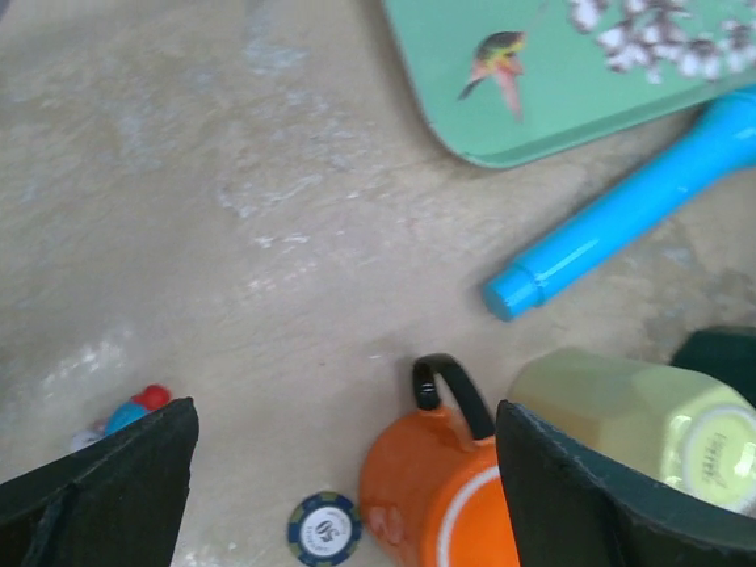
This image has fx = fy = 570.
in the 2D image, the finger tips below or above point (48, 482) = above
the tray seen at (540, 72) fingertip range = 10.8 in
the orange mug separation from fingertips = 4.2 in
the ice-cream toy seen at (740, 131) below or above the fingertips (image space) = above
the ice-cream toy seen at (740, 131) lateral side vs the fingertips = right
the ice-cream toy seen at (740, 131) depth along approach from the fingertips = 8.8 in
